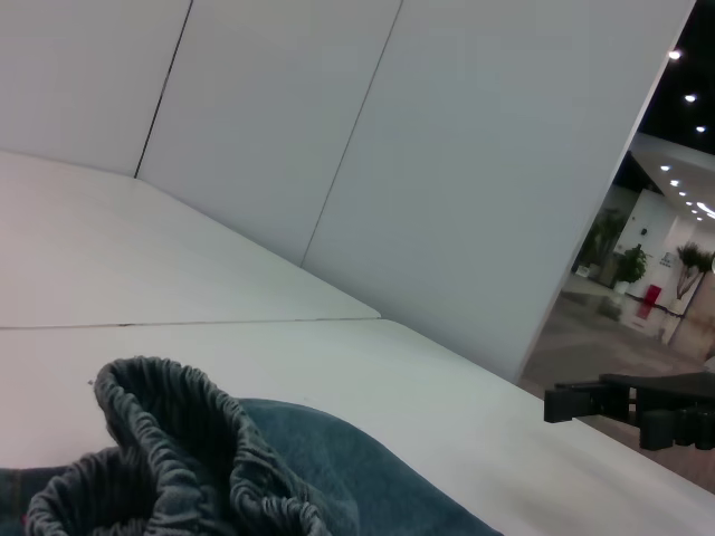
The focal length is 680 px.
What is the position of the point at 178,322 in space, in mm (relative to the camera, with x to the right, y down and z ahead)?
(-159, 47, 631)

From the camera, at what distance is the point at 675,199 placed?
4.462 m

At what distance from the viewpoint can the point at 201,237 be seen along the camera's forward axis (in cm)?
101.8

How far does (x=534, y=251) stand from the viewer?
0.929 meters

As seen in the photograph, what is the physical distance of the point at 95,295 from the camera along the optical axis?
0.618 meters

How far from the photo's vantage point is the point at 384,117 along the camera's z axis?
1.052m

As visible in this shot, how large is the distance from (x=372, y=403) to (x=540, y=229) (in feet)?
1.400

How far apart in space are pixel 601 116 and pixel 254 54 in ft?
1.960

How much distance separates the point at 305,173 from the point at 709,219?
4.009 meters

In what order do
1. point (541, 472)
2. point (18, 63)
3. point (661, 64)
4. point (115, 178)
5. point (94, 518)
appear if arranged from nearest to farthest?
1. point (94, 518)
2. point (541, 472)
3. point (661, 64)
4. point (18, 63)
5. point (115, 178)

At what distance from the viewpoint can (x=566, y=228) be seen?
0.911 meters

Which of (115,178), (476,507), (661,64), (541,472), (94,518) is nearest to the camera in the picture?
(94,518)

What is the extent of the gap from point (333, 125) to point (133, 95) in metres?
0.394

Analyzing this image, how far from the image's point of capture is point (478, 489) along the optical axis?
0.529 m

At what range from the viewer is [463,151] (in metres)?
0.986

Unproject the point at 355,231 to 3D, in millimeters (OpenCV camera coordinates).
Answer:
(9, -63, 1066)

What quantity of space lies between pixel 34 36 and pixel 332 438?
87.5 centimetres

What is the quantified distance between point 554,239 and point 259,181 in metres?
0.507

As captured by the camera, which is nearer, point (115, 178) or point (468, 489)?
point (468, 489)

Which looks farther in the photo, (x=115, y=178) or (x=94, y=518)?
(x=115, y=178)

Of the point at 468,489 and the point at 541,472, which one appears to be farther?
the point at 541,472

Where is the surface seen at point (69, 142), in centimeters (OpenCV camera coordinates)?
(-47.8, -22.1, 117.1)

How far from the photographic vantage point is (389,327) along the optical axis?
92.1 cm
